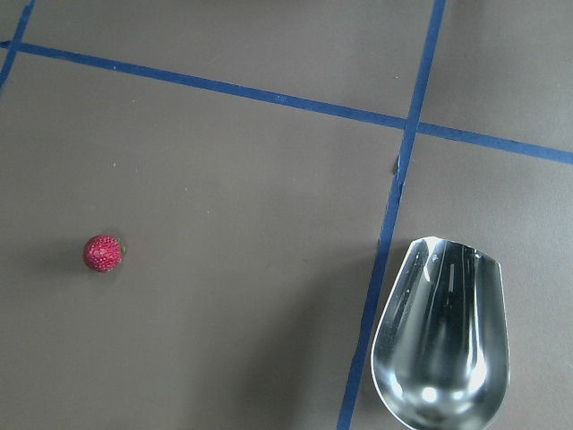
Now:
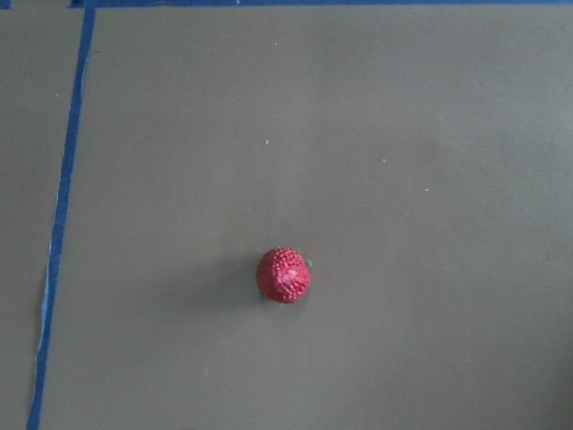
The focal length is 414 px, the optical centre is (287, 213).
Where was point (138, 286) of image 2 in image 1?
[6, 250]
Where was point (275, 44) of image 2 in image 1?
[132, 100]
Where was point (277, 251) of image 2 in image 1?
[99, 236]
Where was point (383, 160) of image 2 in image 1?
[185, 189]
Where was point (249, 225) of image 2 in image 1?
[91, 218]
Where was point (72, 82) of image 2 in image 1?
out of view
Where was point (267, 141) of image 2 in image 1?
[114, 164]
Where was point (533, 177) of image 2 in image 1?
[271, 213]
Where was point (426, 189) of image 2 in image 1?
[208, 211]
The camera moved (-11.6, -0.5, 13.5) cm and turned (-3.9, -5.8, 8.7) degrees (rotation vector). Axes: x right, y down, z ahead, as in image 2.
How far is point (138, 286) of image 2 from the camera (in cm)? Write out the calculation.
Match in image 1: (6, 250)
Lens distortion: small
Corrected for the turn = (6, 250) rotated by (3.9, 5.8, -8.7) degrees = (71, 257)
Shift in x = 71 − 138 = -67 px
Pixels from centre = 71 − 287 = -216 px
Depth = (focal length × move right − pixels from centre × move ahead) ÷ shift = (414 × (-11.6) − (-216) × 13.5) ÷ (-67) = (-4802.4 − (-2916)) ÷ (-67) = -1886.4 ÷ (-67) = 28.2 cm
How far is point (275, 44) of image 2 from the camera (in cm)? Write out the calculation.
Match in image 1: (132, 100)
Lens distortion: small
Corrected for the turn = (132, 100) rotated by (3.9, 5.8, -8.7) degrees = (159, 95)
Shift in x = 159 − 275 = -116 px
Pixels from centre = 159 − 287 = -128 px
Depth = (focal length × move right − pixels from centre × move ahead) ÷ shift = (414 × (-11.6) − (-128) × 13.5) ÷ (-116) = (-4802.4 − (-1728)) ÷ (-116) = -3074.4 ÷ (-116) = 26.5 cm
